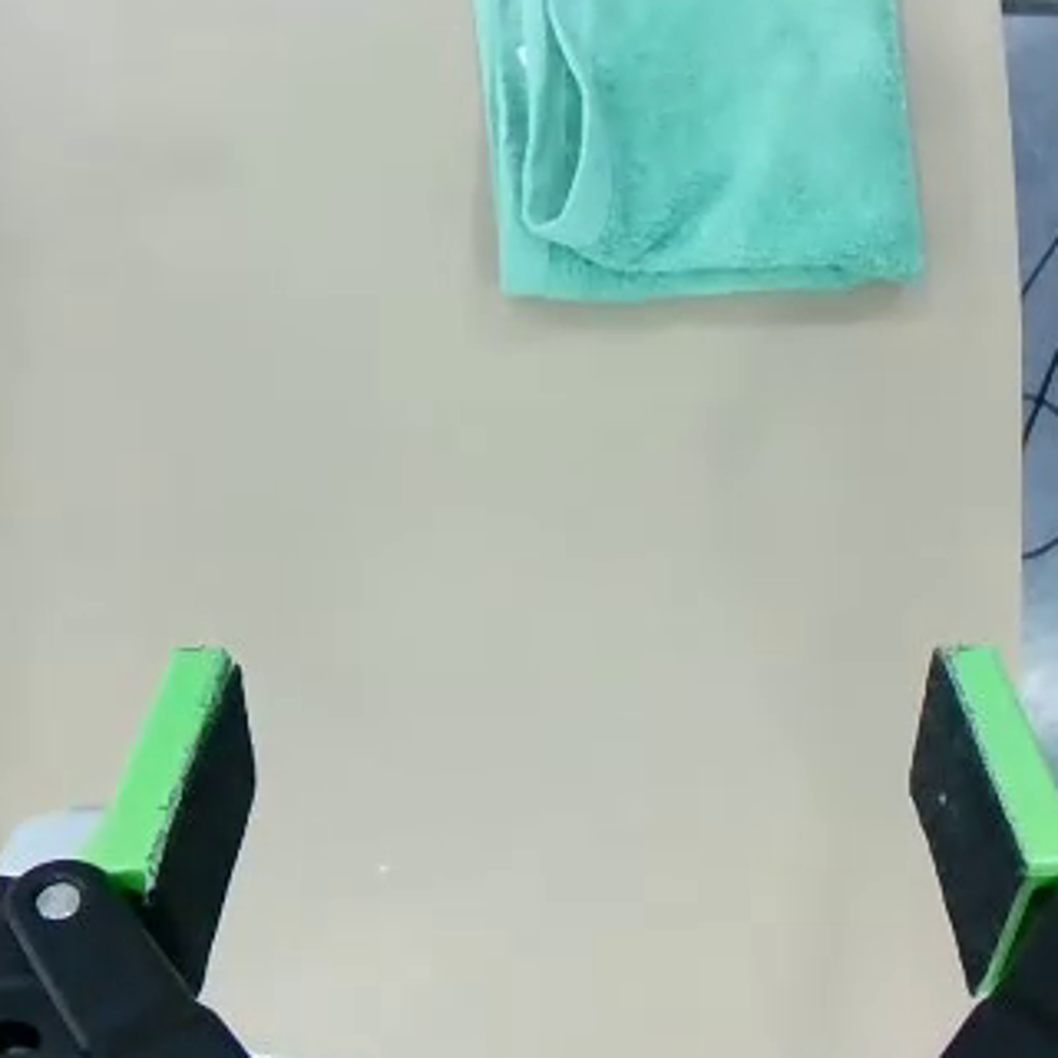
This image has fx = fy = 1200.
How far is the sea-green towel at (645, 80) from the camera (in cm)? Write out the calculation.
Actual size ≈ 17.4 cm
Opposite edges: (487, 96), (898, 57)
Apparent size = √((898 - 487)² + (96 - 57)²) = 413 px
Distance = focal length × actual size / apparent size = 1200 × 17.4 / 413 = 50.6 cm
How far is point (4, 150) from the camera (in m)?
0.534
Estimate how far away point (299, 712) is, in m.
0.505
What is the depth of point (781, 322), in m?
0.493
